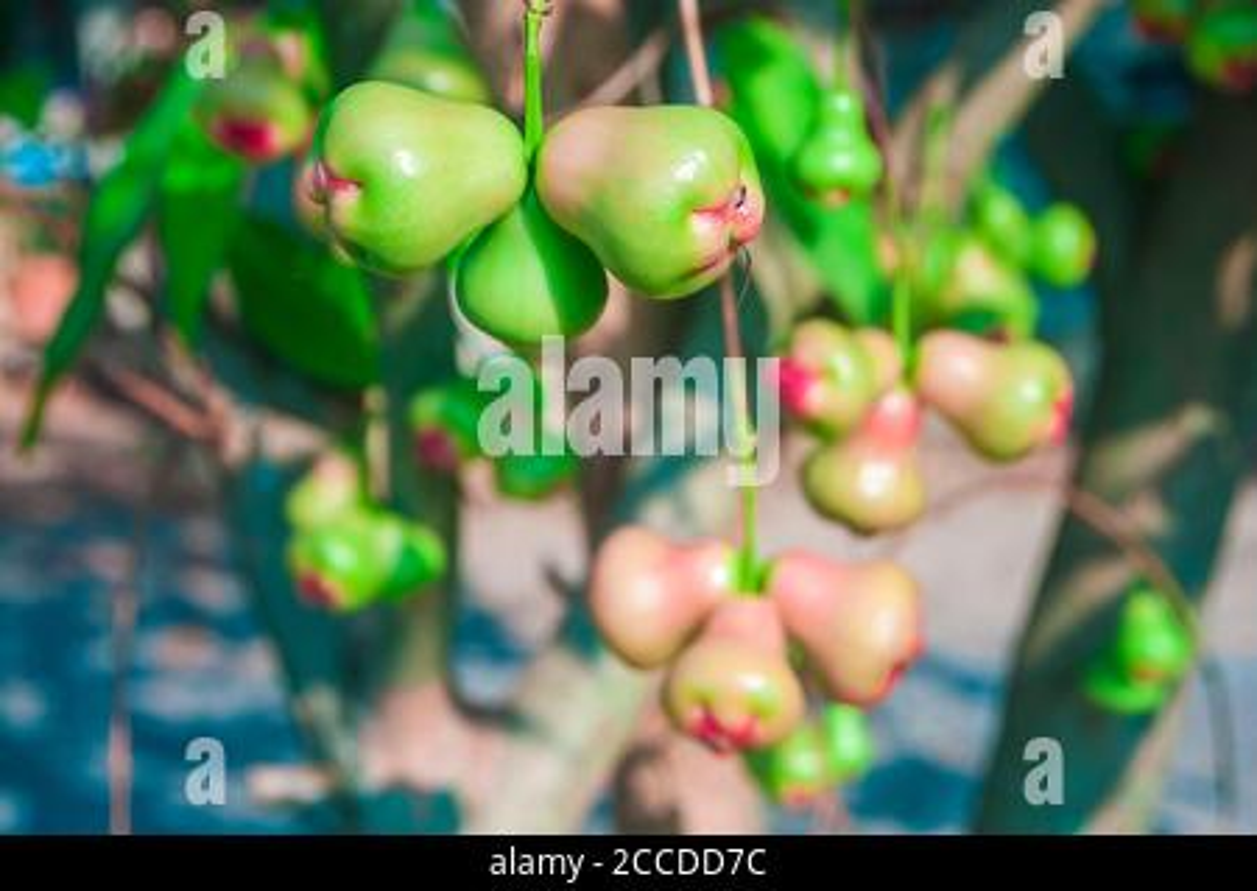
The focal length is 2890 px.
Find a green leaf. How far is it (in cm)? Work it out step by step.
Position in the image: (110, 236)
Edges: (23, 448), (182, 68)
Size in pixels = √((182 - 23)² + (448 - 68)²) = 412 px
Physical size ≈ 12.7 cm
Distance from the camera = focal length · physical size / size in pixels = 2890 · 12.7 / 412 = 89.1 cm
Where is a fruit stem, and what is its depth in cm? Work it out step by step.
Position in the image: (375, 445)
Edges: (375, 386), (378, 501)
Size in pixels = √((378 - 375)² + (501 - 386)²) = 115 px
Physical size ≈ 4.0 cm
Distance from the camera = focal length · physical size / size in pixels = 2890 · 4.0 / 115 = 100.5 cm
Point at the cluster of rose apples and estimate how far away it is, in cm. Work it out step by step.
Position in the image: (752, 632)
Edges: (590, 607), (920, 652)
Size in pixels = √((920 - 590)² + (652 - 607)²) = 333 px
Physical size ≈ 9.3 cm
Distance from the camera = focal length · physical size / size in pixels = 2890 · 9.3 / 333 = 80.7 cm
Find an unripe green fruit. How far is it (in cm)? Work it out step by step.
Position in the image: (655, 194)
Edges: (543, 152), (758, 233)
Size in pixels = √((758 - 543)² + (233 - 152)²) = 230 px
Physical size ≈ 5.4 cm
Distance from the camera = focal length · physical size / size in pixels = 2890 · 5.4 / 230 = 67.9 cm
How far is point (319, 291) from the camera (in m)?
0.97
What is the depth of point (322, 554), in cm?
95.8
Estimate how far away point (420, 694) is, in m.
1.05
